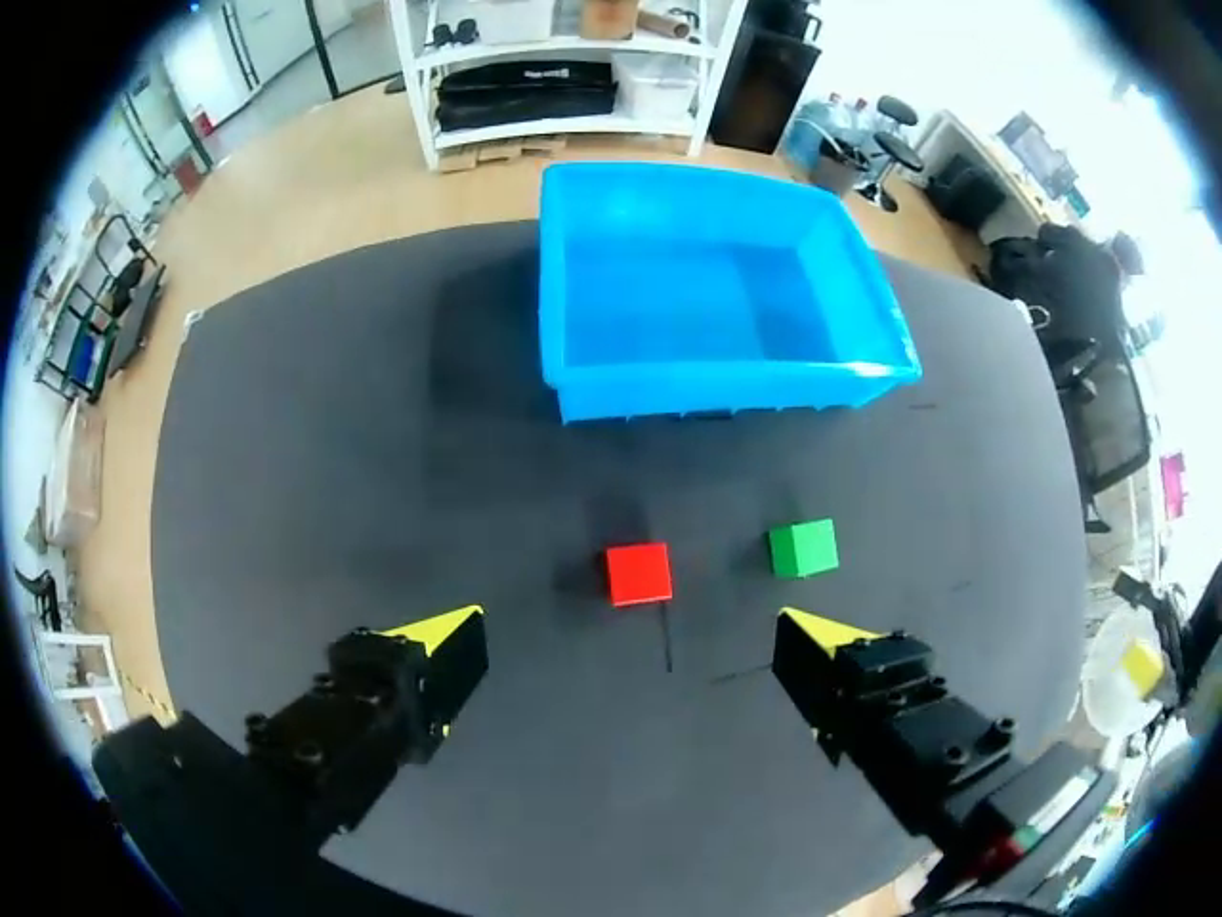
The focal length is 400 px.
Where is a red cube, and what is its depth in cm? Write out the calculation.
Location: (638, 574)
Opposite edges: (605, 578), (672, 570)
Span in pixels = sqrt((672 - 605)^2 + (578 - 570)^2) = 67 px
Physical span ≈ 3.4 cm
Depth = focal length * physical span / span in pixels = 400 * 3.4 / 67 = 20.3 cm
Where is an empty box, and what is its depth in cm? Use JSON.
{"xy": [707, 289], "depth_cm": 27.3}
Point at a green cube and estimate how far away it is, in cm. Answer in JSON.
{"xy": [802, 547], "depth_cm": 20.8}
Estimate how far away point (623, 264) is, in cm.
26.8
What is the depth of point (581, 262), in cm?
26.3
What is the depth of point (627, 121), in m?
1.16
